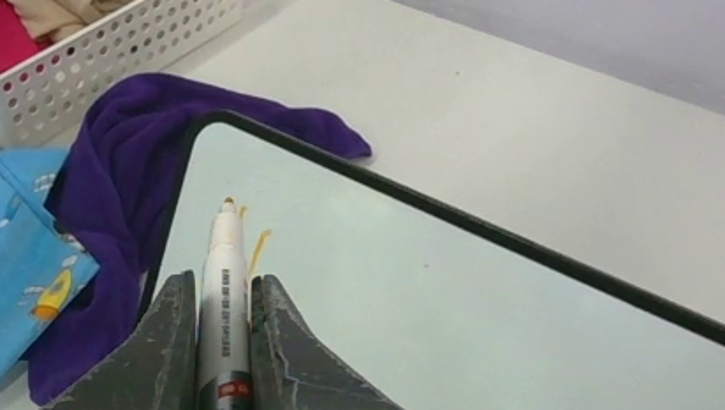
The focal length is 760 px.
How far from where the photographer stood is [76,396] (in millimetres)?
83

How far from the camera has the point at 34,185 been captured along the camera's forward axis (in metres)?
0.504

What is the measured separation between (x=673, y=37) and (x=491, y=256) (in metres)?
0.443

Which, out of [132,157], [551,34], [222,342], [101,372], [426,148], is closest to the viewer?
[101,372]

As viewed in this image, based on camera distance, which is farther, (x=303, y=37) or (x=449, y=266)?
(x=303, y=37)

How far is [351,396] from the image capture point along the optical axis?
0.290ft

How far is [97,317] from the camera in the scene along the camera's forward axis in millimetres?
432

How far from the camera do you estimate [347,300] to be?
0.305m

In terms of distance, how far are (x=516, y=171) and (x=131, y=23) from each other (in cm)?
32.4

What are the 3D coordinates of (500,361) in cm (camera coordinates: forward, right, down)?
(27.9, 4.7, 5.5)

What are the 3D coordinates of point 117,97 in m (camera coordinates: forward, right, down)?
(0.578, -0.194, -0.085)

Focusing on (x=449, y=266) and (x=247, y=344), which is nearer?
(x=247, y=344)

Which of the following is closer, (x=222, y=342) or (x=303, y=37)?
(x=222, y=342)

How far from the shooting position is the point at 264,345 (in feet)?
0.350

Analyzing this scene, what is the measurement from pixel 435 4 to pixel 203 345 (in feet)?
2.182

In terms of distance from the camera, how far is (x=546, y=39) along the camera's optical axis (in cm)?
70.4

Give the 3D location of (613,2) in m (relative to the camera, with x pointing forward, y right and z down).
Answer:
(0.654, 0.198, -0.164)

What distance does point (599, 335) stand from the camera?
0.865 feet

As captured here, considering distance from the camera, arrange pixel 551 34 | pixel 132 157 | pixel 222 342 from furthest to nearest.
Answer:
pixel 551 34
pixel 132 157
pixel 222 342

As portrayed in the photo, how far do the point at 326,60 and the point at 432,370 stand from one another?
1.441ft

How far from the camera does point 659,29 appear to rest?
647 millimetres

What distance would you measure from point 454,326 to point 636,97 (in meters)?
0.433

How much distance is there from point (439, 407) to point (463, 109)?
38.3 centimetres
